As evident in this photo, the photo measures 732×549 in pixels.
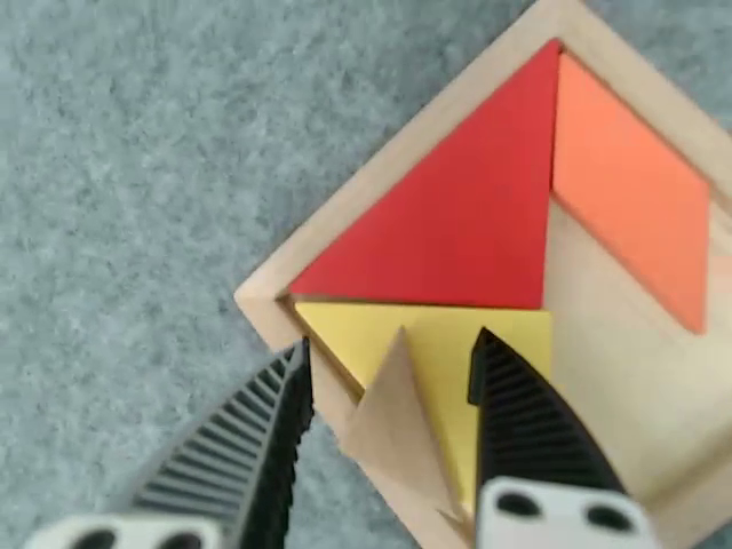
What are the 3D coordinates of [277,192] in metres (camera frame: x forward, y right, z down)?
(0.164, -0.028, -0.026)

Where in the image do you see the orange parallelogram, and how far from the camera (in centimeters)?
(629,195), 13.1 centimeters

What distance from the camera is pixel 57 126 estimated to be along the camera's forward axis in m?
0.19

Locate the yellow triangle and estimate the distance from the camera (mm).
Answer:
(458, 343), 138 mm

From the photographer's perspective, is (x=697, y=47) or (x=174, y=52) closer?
(x=697, y=47)

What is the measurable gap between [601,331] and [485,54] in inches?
3.18

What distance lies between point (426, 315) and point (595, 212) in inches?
2.00

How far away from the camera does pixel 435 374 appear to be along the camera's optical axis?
139 mm

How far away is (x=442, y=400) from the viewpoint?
0.14 meters

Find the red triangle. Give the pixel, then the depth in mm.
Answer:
[458,217], 140 mm

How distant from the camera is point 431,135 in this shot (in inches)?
5.67

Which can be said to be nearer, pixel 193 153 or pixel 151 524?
pixel 151 524

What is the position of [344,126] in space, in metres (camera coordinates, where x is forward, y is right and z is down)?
(0.159, -0.006, -0.046)

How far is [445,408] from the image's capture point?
139 mm

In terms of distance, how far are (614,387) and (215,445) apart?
0.331 feet

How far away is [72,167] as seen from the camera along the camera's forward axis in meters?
0.18

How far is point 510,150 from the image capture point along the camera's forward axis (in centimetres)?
13.7

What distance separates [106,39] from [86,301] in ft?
0.30

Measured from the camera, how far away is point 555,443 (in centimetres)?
8.8

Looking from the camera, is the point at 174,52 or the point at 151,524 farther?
the point at 174,52
